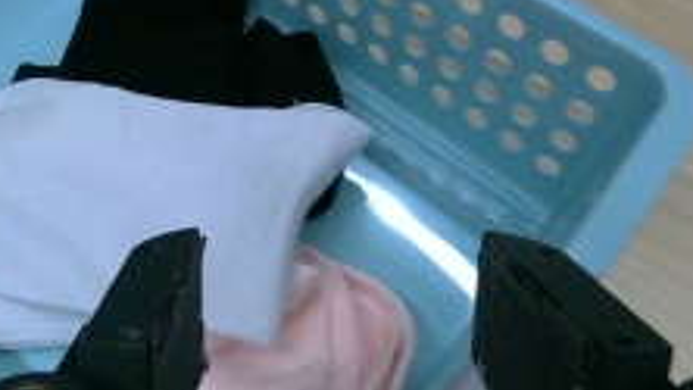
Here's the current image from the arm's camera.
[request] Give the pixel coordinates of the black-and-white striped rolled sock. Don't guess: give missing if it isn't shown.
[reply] missing
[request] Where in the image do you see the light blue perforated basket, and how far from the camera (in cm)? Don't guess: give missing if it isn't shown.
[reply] <622, 85>, 19.7 cm
